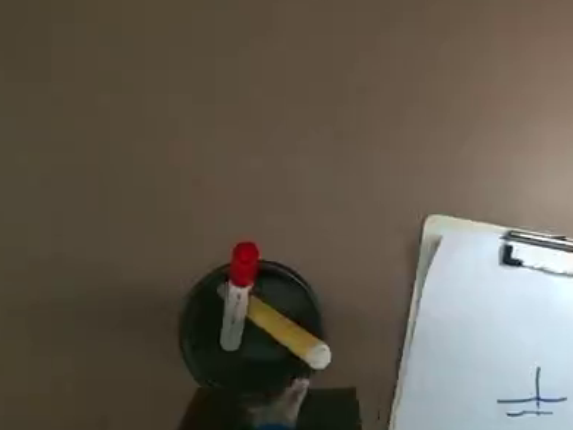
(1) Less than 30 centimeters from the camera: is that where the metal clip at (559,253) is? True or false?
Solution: False
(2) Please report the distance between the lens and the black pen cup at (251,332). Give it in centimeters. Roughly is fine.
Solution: 42
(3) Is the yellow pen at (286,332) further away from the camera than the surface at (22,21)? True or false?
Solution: False
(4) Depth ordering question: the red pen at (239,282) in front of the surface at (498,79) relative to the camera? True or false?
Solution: True
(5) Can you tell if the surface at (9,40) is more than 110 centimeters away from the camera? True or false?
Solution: False
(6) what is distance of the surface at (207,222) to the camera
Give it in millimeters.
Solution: 447
